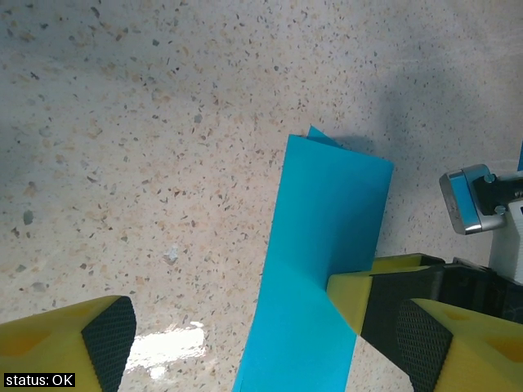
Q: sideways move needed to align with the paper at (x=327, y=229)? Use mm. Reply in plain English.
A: Something like 41 millimeters right.
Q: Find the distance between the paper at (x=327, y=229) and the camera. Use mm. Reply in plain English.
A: The paper at (x=327, y=229) sits about 217 millimeters away.
